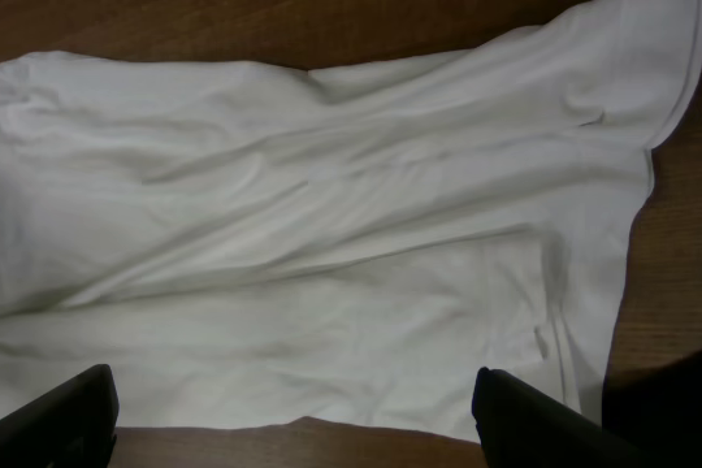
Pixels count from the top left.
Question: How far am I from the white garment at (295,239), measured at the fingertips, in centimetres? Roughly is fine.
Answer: Around 17 cm.

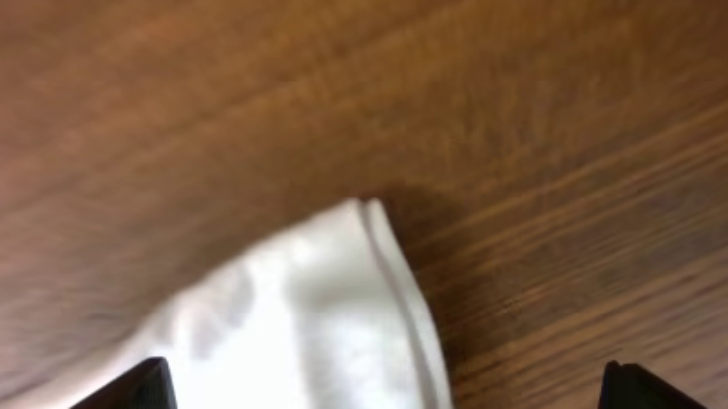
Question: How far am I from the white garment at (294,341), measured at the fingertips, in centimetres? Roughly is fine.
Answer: Around 4 cm.

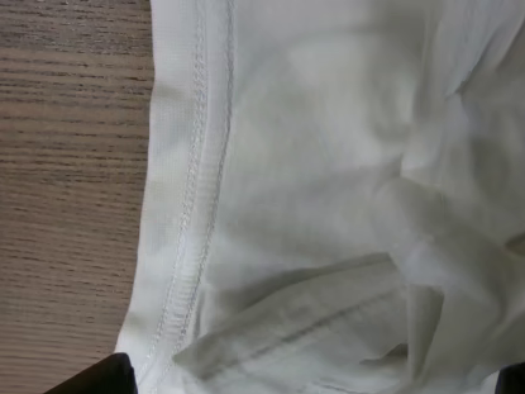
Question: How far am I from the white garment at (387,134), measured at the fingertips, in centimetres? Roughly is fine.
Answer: Around 6 cm.

